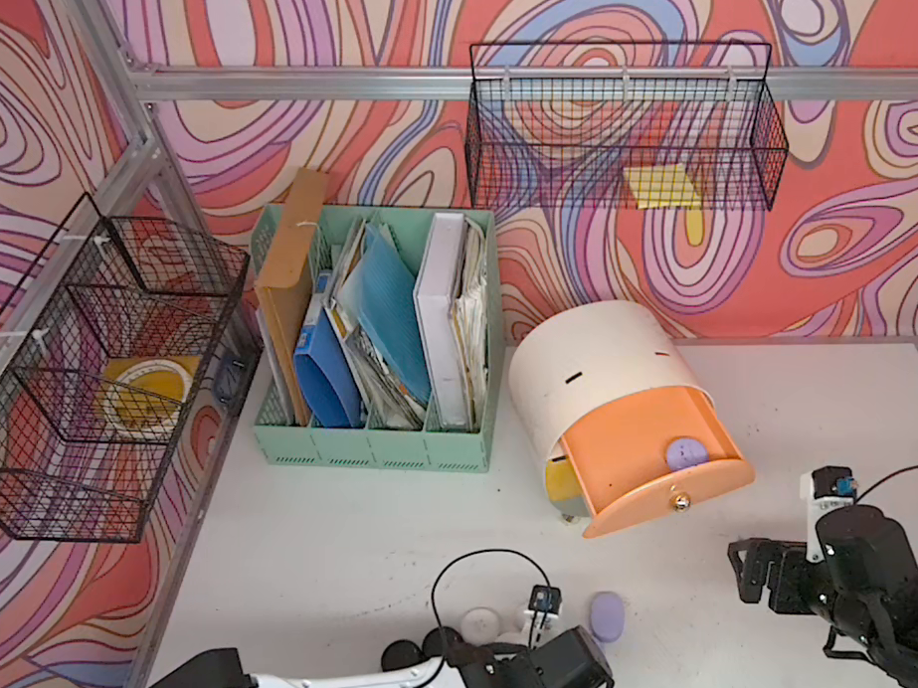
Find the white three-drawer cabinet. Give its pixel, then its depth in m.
(567, 366), 0.921 m
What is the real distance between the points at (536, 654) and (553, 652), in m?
0.016
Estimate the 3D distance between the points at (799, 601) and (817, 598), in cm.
3.6
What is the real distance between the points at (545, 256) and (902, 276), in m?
0.572
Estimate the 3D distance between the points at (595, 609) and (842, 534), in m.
0.404
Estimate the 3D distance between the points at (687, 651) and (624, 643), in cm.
7.9
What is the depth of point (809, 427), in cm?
111.6
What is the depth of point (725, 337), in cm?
125.5
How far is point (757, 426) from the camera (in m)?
1.117
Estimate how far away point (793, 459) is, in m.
1.080
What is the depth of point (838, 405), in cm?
115.2
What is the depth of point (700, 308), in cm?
121.6
